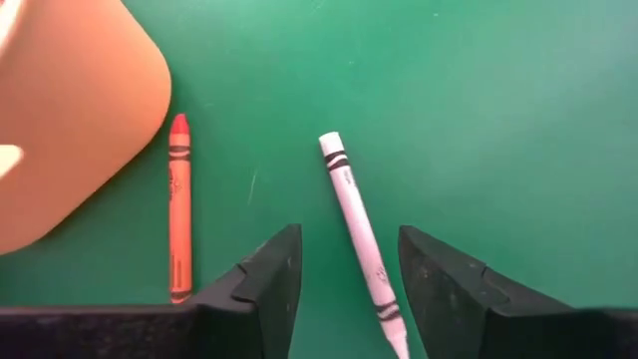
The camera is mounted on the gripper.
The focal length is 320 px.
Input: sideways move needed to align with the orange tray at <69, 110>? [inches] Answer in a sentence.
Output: In the left-right direction, the orange tray at <69, 110> is displaced from the claw by 3.3 inches left.
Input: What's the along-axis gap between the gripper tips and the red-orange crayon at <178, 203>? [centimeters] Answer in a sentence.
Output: The along-axis distance from the fingertips to the red-orange crayon at <178, 203> works out to 2.7 centimeters.
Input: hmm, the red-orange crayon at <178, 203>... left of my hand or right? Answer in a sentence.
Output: The lateral correction needed for the red-orange crayon at <178, 203> is to the left.
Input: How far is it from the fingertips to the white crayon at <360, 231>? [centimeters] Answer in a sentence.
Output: The gap from the gripper tips to the white crayon at <360, 231> is around 1.7 centimeters.
